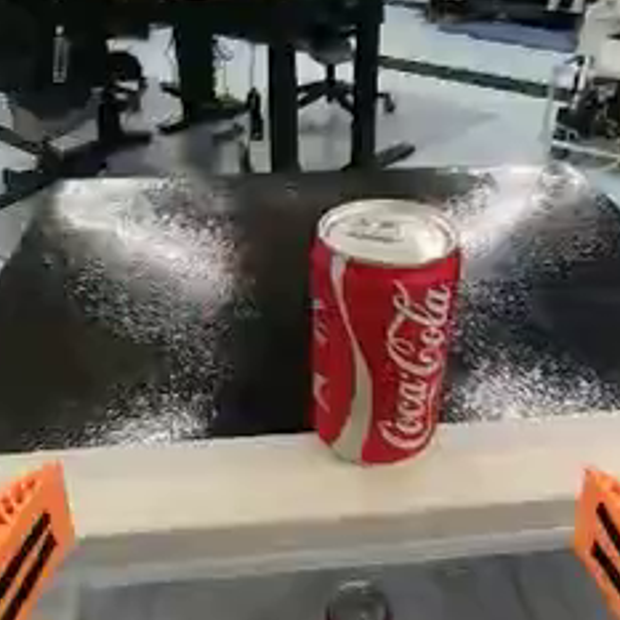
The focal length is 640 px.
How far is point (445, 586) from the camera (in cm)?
69.3
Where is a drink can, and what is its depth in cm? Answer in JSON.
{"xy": [360, 613], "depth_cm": 55.4}
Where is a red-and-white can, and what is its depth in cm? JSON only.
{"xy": [384, 256], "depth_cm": 23.3}
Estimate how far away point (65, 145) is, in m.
2.814
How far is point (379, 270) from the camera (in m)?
0.230
